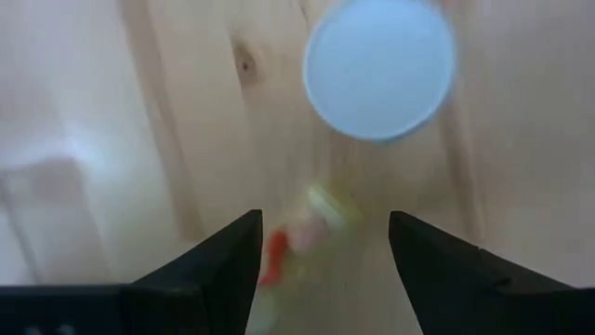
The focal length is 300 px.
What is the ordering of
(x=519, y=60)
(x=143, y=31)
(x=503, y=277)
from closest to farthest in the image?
(x=503, y=277) < (x=519, y=60) < (x=143, y=31)

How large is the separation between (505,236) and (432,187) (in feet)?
0.107

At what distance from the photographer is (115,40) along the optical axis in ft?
0.420

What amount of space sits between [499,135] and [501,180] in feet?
0.055

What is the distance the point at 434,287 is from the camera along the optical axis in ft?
0.253

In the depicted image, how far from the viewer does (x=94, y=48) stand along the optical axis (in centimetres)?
13.1

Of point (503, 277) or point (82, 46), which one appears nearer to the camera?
point (503, 277)

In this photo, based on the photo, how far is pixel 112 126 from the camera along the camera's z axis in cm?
13.6

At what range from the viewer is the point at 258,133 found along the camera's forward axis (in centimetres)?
12.3

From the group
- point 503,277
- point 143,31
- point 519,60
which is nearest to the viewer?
point 503,277

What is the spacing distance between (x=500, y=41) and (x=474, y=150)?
3.8 cm

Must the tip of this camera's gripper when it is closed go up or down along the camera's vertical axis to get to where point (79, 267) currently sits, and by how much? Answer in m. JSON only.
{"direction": "down", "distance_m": 0.031}

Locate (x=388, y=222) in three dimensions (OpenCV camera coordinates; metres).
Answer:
(0.035, 0.021, 0.119)

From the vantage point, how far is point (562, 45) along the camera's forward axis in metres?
0.098

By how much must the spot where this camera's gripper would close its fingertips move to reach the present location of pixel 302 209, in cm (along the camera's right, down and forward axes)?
(-0.9, -0.3, 1.6)

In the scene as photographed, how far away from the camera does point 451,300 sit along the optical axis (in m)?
0.070

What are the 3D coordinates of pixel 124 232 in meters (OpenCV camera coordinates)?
(-0.085, 0.030, 0.145)

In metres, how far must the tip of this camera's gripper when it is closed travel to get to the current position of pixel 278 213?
0.026

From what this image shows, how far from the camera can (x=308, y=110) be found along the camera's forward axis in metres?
0.118

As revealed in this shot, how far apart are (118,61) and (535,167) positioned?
17.1 cm

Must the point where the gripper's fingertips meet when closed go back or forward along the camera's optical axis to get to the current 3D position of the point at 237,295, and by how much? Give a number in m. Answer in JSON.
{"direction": "back", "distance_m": 0.032}

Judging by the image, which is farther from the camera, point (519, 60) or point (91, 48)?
point (91, 48)

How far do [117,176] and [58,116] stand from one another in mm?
40

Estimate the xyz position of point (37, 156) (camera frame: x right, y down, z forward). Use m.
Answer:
(-0.129, -0.007, 0.146)

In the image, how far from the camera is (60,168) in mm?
145

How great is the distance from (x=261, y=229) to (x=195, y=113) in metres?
0.059

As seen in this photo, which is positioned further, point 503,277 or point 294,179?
point 294,179
